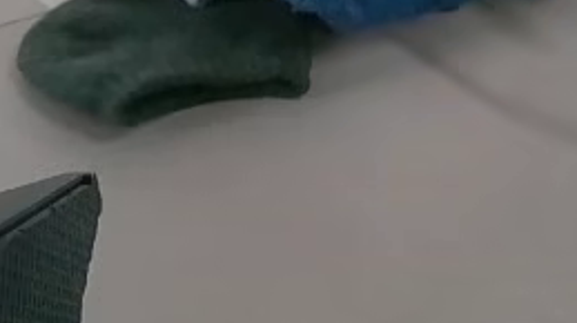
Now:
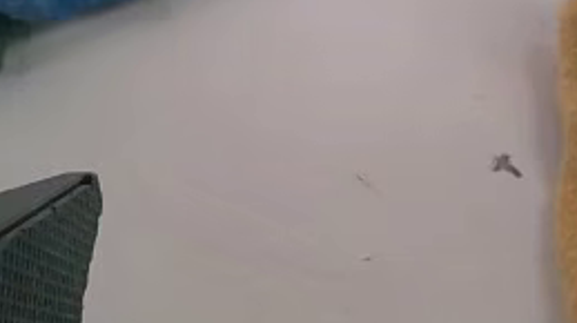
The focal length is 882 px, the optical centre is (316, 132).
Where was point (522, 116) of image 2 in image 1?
out of view
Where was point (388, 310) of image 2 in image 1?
out of view
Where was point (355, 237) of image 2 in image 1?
out of view
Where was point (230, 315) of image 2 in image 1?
out of view
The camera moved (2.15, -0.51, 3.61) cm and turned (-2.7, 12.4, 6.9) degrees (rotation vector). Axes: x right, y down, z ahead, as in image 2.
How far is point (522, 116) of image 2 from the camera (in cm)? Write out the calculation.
Same point in image 1: out of view, so can't triangulate
Estimated depth: about 26.6 cm
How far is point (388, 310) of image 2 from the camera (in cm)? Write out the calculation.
Same point in image 1: out of view, so can't triangulate
Estimated depth: about 20.3 cm
